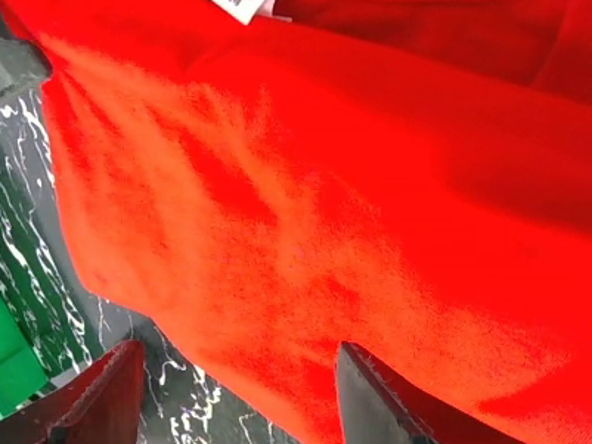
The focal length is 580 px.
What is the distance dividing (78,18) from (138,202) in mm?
73

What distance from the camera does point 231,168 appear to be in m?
0.187

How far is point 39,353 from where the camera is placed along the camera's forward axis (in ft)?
1.808

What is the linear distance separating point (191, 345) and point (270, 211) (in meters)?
0.091

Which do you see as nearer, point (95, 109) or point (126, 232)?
point (95, 109)

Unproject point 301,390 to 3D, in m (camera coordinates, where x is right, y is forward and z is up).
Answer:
(0.002, 0.220, -0.065)

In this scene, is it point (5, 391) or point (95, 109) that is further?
point (5, 391)

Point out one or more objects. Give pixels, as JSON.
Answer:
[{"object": "shirt", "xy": [358, 167]}]

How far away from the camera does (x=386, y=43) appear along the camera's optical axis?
167 mm

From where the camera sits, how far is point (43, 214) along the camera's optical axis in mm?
387

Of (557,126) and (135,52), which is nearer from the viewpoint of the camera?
(557,126)

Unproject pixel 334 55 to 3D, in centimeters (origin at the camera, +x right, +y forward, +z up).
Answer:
(1.0, 15.5, 4.3)

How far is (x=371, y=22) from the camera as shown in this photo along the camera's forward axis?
168 mm

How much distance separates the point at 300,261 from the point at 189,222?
5.1cm

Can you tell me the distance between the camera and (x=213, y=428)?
369 mm

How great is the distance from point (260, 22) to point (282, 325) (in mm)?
102

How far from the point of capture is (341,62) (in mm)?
153

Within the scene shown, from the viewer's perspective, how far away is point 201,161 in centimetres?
19.3
